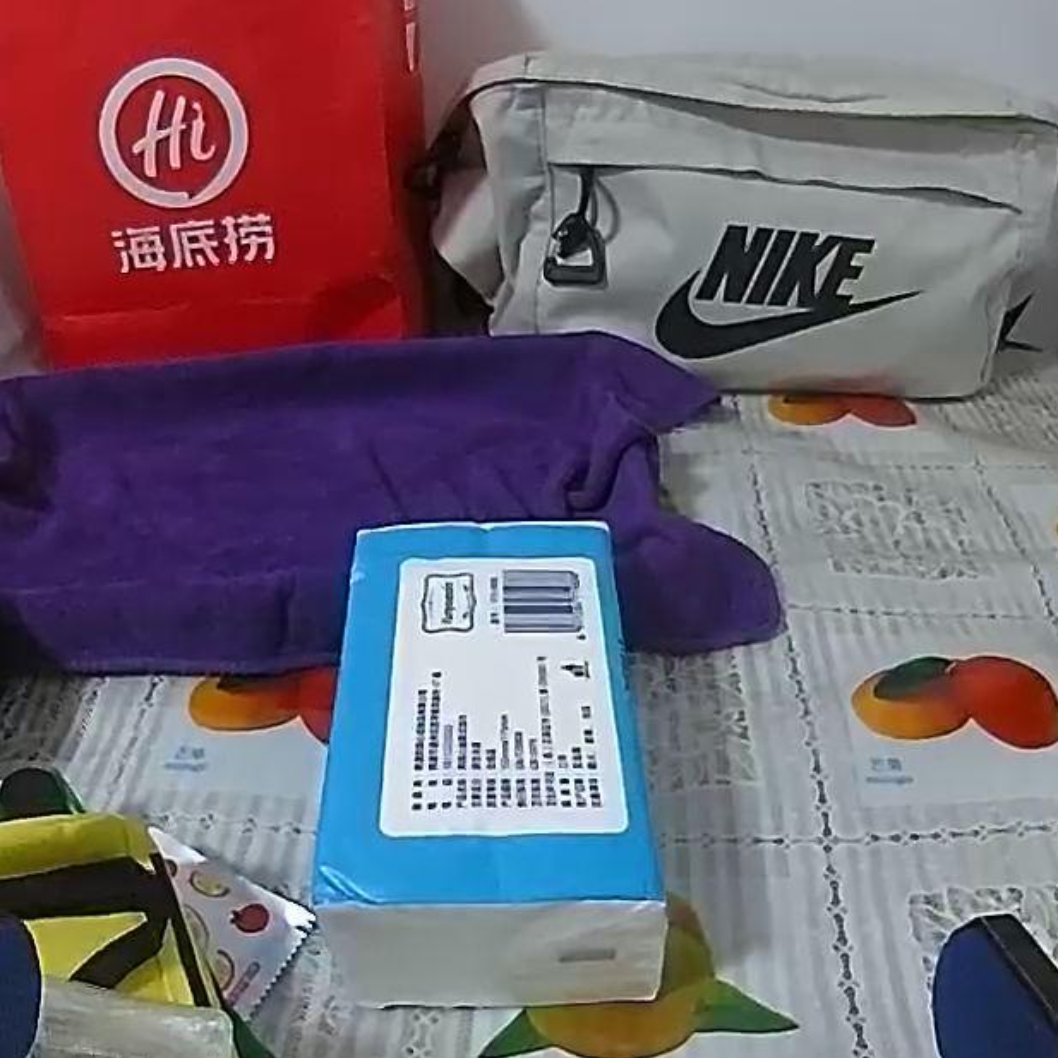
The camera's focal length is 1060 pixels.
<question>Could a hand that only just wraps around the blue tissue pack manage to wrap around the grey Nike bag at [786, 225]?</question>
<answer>no</answer>
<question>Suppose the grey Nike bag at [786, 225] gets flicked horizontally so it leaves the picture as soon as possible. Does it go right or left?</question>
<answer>right</answer>
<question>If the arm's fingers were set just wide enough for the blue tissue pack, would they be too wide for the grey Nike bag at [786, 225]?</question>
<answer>no</answer>
